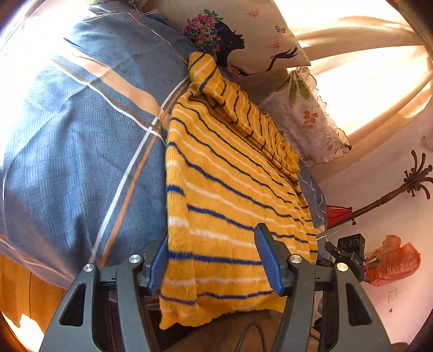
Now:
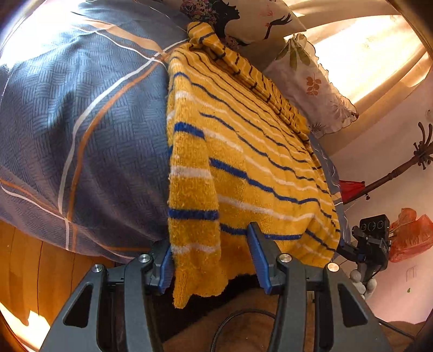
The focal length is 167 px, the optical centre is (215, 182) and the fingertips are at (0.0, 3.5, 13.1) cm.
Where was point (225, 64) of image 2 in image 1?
[224, 112]
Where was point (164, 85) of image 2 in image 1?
[162, 174]
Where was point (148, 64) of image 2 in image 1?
[146, 139]
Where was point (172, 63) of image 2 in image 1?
[170, 129]
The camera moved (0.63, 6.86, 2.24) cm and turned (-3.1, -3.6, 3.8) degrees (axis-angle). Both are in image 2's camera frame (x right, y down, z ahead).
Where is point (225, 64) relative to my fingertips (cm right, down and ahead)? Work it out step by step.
In image 1: (224, 112)
Lens distortion: too large to triangulate
Depth ≈ 22.3 cm
Right of the camera ≈ 1.7 cm
Down from the camera ≈ -19.4 cm
Offset = (right, down, depth) − fingertips = (1.7, -19.4, 22.3) − (0.0, 3.5, 13.1) = (1.7, -22.9, 9.2) cm
Between the fingers? no
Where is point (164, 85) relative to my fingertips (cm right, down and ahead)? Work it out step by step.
In image 1: (162, 174)
Lens distortion: too large to triangulate
Depth ≈ 11.6 cm
Right of the camera ≈ -4.2 cm
Down from the camera ≈ -8.0 cm
Offset = (right, down, depth) − fingertips = (-4.2, -8.0, 11.6) − (0.0, 3.5, 13.1) = (-4.2, -11.5, -1.5) cm
Between the fingers? no
